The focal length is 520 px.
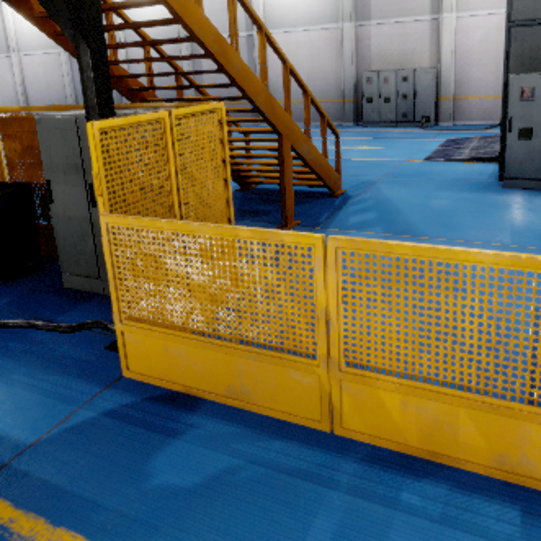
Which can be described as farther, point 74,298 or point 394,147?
point 394,147

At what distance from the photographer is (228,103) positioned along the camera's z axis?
2378 centimetres

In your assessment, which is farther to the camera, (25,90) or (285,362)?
(25,90)

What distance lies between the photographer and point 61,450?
4040 mm

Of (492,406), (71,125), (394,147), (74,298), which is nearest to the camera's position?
(492,406)

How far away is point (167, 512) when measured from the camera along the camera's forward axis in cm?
345

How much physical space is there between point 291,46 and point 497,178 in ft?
44.4

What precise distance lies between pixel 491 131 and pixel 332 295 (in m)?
16.4

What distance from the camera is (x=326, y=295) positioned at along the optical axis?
3599 millimetres

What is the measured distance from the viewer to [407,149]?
590 inches

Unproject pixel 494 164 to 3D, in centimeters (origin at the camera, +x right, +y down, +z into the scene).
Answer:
(545, -263, 1233)

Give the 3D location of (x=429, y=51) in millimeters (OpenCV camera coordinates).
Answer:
(6106, -8459, 18961)

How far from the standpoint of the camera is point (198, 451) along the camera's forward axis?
3.92 metres

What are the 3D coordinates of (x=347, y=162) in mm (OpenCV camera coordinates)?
(2066, -2943, 13651)

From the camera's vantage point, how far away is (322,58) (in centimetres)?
2092

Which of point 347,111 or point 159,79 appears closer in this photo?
point 347,111

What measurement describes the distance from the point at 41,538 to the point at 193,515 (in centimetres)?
88

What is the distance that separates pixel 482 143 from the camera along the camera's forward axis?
14.5m

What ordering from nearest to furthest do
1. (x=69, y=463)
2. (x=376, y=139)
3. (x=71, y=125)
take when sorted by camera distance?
(x=69, y=463) → (x=71, y=125) → (x=376, y=139)

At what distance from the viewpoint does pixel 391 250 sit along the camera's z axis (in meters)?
3.24

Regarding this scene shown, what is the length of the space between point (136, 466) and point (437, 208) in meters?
7.03

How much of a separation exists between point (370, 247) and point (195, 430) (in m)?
1.96

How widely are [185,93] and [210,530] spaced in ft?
77.6
